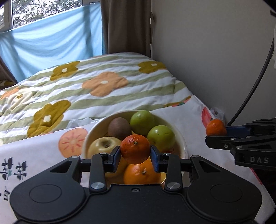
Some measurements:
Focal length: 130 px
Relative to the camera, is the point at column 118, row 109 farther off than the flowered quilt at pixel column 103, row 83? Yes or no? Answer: No
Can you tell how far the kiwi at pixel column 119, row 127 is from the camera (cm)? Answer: 26 cm
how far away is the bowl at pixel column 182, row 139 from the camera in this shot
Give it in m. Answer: 0.25 m
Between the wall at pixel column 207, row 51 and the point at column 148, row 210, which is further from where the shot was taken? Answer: The wall at pixel column 207, row 51
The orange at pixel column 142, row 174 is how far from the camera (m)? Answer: 0.18 m
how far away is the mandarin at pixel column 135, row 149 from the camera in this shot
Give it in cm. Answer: 13 cm
